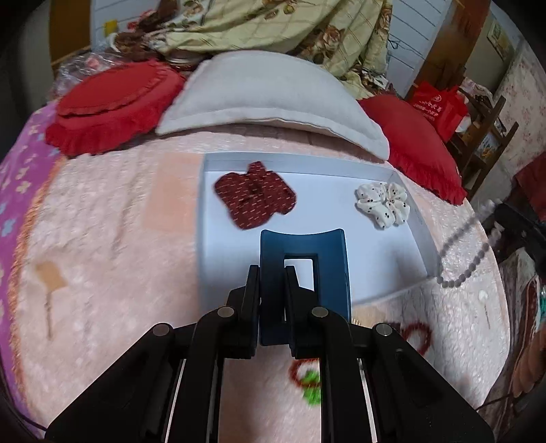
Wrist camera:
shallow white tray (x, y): (415, 235)
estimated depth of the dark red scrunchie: 23.6 centimeters
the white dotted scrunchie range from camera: 28.2 centimeters
